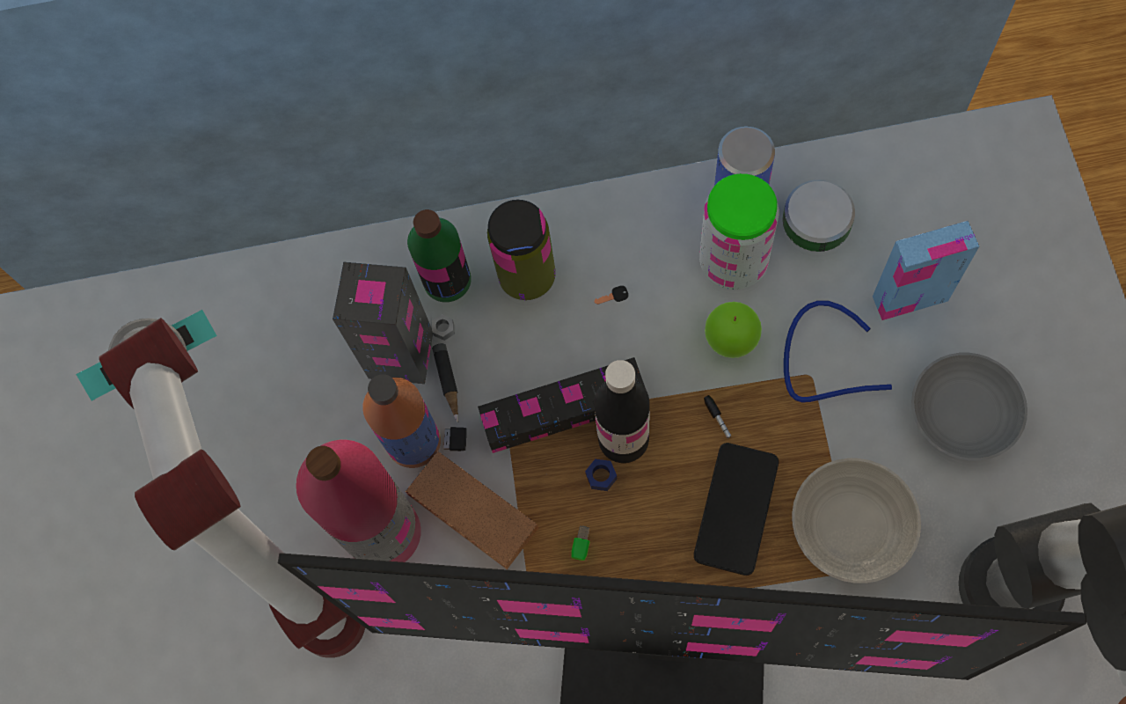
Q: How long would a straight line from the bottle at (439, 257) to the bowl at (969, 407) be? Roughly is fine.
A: 0.6 m
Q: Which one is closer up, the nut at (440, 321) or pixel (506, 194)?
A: The nut at (440, 321) sits closer.
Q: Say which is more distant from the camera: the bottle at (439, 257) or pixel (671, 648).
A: The bottle at (439, 257) is further away.
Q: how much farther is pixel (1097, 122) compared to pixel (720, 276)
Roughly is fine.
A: Close to 0.8 m.
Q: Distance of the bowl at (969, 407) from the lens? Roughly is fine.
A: About 1.5 m from the camera.
